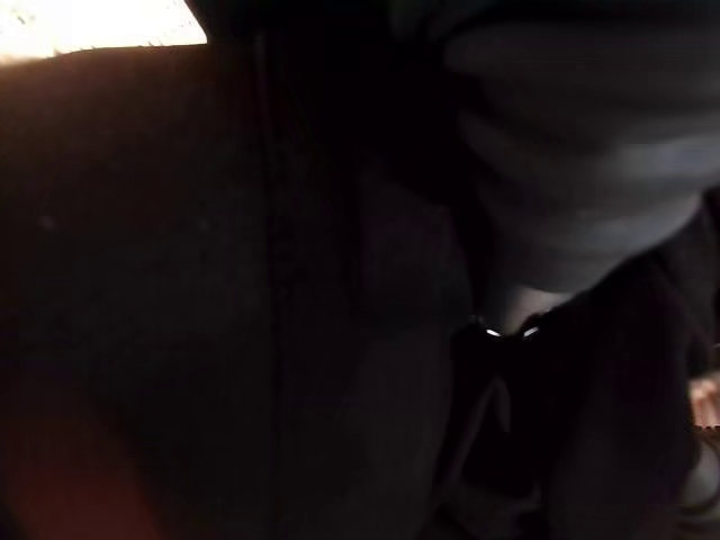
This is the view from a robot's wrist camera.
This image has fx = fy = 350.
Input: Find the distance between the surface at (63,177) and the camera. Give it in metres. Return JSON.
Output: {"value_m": 0.061}
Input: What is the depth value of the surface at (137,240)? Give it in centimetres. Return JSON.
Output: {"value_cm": 6.4}
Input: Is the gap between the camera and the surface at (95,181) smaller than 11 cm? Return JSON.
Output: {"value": true}
